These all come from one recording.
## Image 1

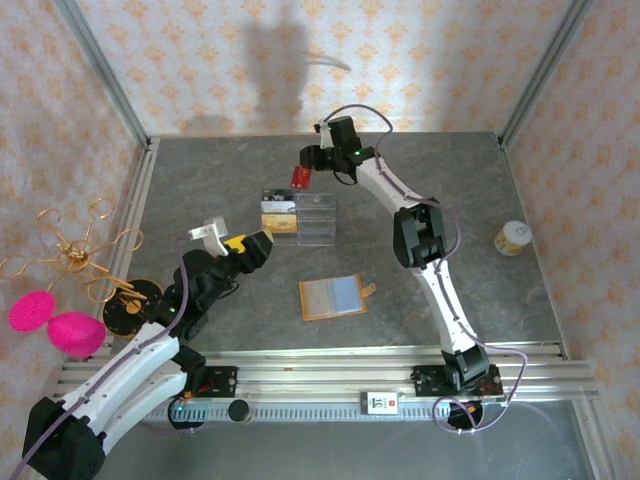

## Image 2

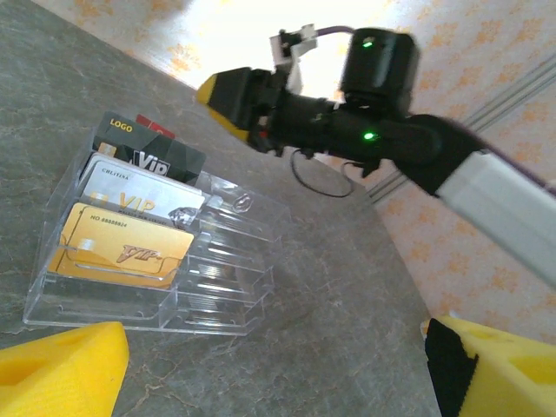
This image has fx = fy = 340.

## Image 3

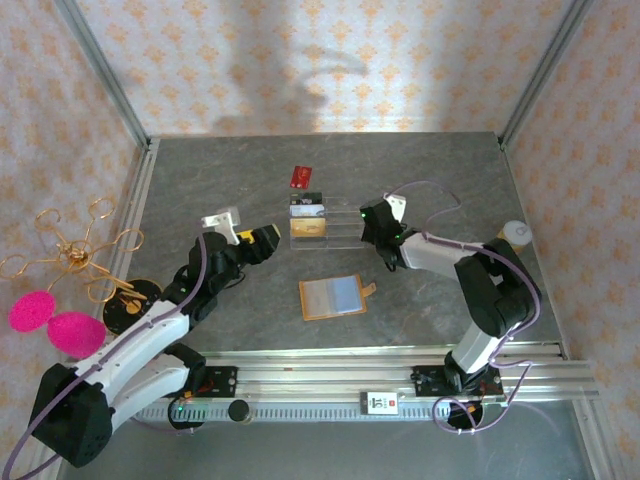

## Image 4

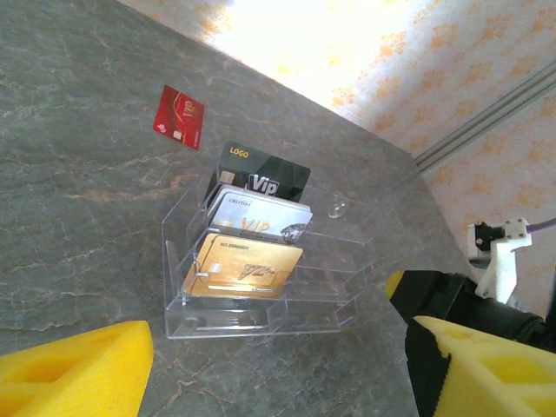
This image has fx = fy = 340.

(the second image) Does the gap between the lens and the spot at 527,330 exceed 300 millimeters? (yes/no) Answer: Yes
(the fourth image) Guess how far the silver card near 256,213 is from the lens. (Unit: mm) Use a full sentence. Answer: From where the picture was taken, the silver card near 256,213 is about 259 millimeters away.
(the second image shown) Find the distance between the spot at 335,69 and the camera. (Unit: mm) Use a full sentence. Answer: The spot at 335,69 has a depth from the camera of 634 millimeters.
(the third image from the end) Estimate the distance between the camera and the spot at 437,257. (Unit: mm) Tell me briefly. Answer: The spot at 437,257 is at a depth of 814 millimeters.
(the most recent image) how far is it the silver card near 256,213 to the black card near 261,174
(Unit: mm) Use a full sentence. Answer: A string stretched from the silver card near 256,213 to the black card near 261,174 would measure 32 millimeters.
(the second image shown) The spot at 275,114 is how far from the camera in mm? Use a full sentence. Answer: Seen from the camera, the spot at 275,114 lies at a depth of 341 millimeters.
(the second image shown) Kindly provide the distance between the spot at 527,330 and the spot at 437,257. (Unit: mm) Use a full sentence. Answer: The direct distance between the spot at 527,330 and the spot at 437,257 works out to 223 millimeters.
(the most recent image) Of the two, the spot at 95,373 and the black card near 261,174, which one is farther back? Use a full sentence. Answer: Between the spot at 95,373 and the black card near 261,174, the one lying at greater depth is the black card near 261,174.
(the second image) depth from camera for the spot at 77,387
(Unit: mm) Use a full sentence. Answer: The range from the camera to the spot at 77,387 is 71 millimeters.
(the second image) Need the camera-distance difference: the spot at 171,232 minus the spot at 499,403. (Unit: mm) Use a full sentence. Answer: From the camera, the spot at 171,232 is more distant than the spot at 499,403 by 203 millimeters.
